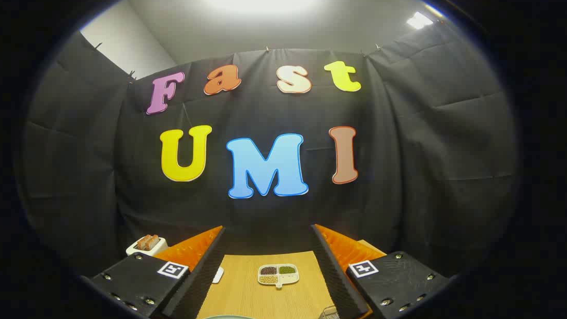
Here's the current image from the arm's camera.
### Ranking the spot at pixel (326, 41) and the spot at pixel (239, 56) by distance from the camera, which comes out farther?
The spot at pixel (326, 41)

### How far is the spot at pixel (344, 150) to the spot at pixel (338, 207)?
About 0.301 metres

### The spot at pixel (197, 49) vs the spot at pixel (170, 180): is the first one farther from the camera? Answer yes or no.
Yes

